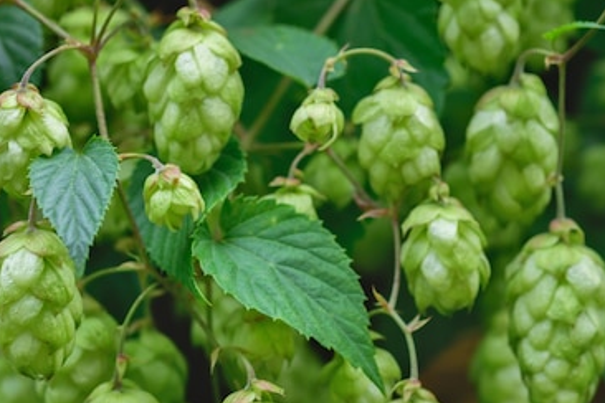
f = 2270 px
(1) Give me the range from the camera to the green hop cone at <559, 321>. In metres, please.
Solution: 0.445 m.
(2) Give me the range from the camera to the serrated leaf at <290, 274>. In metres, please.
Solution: 0.432 m.
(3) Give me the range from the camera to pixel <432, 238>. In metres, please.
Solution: 0.438 m.
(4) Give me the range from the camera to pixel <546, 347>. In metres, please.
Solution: 0.446 m.
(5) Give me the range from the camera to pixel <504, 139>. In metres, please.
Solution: 0.457 m.
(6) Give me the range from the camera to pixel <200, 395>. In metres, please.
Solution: 0.649 m.
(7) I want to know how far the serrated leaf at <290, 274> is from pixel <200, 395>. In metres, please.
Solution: 0.220 m.
